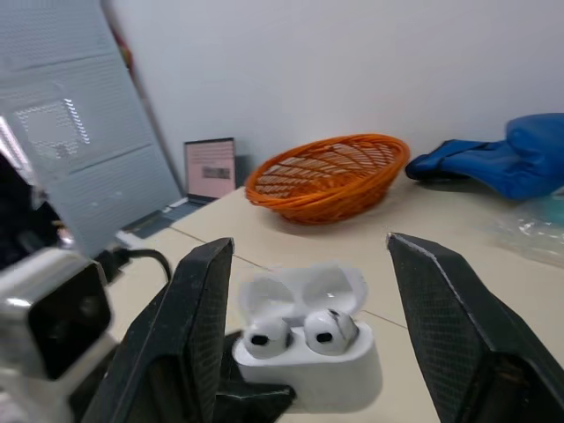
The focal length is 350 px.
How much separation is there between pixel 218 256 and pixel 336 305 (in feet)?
0.254

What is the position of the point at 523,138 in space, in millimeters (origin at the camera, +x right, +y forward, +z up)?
(286, 410, 87)

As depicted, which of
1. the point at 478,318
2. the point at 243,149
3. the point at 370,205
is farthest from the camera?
the point at 243,149

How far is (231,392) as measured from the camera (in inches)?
5.41

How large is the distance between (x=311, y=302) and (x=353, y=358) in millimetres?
28

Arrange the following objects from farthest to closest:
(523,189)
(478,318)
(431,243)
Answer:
1. (523,189)
2. (431,243)
3. (478,318)

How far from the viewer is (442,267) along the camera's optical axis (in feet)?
0.241

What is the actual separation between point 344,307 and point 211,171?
3.532ft

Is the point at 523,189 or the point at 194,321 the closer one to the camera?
the point at 194,321

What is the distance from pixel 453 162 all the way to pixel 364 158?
0.628 feet

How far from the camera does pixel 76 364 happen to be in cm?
16.2

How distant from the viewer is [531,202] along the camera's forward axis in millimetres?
419

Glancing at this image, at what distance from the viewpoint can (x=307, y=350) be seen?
0.136 meters

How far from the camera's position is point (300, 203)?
0.500m

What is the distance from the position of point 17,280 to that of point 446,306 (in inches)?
6.81

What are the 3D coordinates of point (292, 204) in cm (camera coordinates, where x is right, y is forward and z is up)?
(1.0, 50.6, 1.0)

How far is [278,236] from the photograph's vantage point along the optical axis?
1.822 feet

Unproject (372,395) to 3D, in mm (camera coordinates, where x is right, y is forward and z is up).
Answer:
(36, 141, -76)

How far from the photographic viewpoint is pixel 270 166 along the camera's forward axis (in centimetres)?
70.5

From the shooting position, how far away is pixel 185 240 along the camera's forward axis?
2.122ft

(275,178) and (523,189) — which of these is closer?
(523,189)

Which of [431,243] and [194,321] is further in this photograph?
[431,243]
